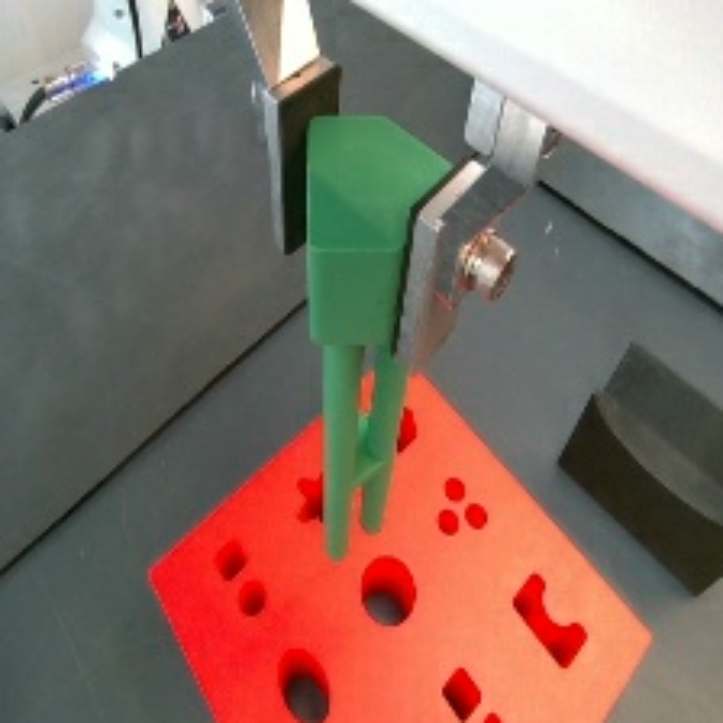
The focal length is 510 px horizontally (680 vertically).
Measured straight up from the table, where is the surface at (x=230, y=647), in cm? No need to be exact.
5 cm.

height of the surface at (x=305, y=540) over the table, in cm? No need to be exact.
5 cm.

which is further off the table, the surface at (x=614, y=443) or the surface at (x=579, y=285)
The surface at (x=614, y=443).

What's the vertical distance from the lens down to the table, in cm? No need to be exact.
37 cm.

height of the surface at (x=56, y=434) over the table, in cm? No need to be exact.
5 cm.

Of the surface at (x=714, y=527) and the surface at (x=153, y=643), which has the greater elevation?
The surface at (x=714, y=527).

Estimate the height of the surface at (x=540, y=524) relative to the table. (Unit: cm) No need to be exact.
5 cm.

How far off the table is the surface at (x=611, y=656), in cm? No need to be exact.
5 cm.

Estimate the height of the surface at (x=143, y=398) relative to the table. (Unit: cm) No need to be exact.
3 cm.

